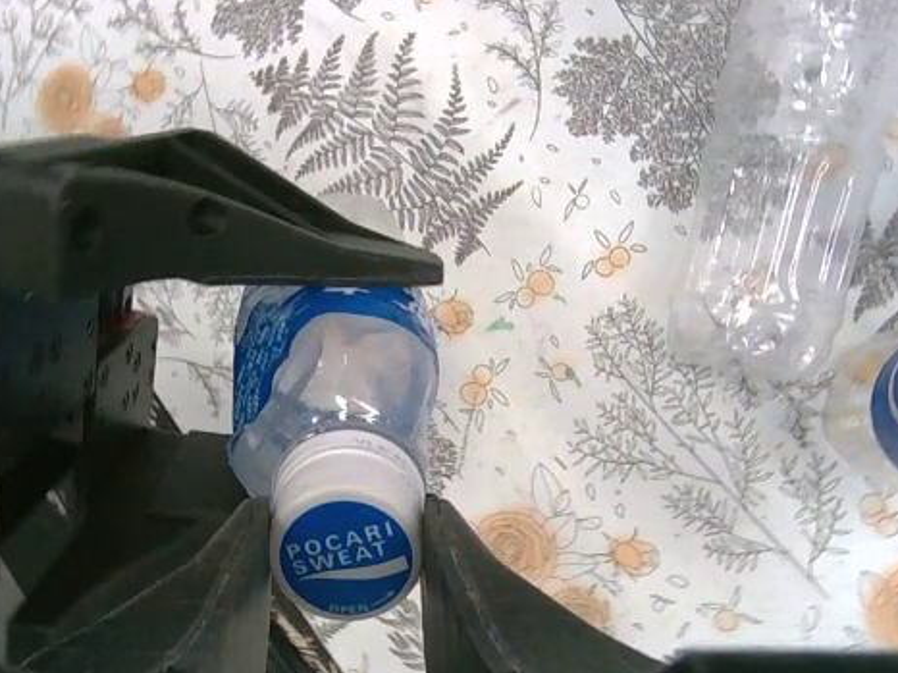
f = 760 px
Query: What is the lateral distance, with direction, from the gripper tips to the Pocari Sweat bottle near x=338, y=363, in cm?
Result: That's 0.3 centimetres left.
Query: Give the along-axis distance from the fingertip plane to the Pocari Sweat bottle near x=338, y=363. (in cm)
Result: Approx. 3.6 centimetres.
